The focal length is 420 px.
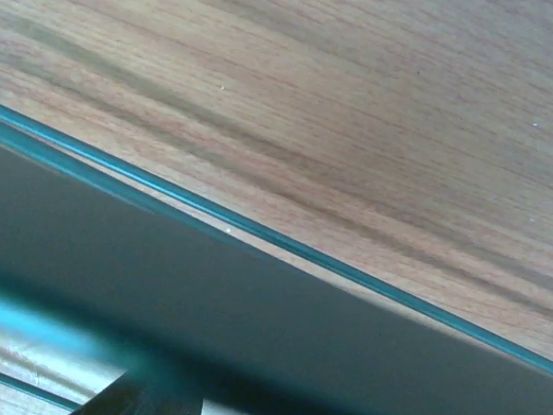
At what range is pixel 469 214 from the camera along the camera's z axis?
0.124m

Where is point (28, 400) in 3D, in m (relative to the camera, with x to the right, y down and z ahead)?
(-0.087, 0.068, 0.148)

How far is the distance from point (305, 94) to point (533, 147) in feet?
0.226

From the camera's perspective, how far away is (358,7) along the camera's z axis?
11.3 centimetres

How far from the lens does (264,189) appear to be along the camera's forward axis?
4.98 inches

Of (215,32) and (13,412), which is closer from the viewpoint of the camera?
(215,32)

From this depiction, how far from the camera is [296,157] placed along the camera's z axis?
0.406ft

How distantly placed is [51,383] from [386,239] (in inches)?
4.92

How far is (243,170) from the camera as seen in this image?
126 mm

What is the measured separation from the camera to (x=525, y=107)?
116 mm

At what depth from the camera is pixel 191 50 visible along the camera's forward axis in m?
0.119

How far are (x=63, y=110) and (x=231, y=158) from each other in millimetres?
52

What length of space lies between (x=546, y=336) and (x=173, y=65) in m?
0.145

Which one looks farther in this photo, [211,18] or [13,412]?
[13,412]

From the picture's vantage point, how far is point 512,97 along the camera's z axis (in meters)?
0.116

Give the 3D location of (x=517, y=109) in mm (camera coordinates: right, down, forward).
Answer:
(70, -28, 116)

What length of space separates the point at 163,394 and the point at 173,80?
8.5cm

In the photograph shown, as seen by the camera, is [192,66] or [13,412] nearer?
[192,66]

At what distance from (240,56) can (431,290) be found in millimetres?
92

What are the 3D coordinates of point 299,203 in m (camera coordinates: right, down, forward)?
(0.007, -0.001, 0.127)

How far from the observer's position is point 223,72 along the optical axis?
0.119 meters
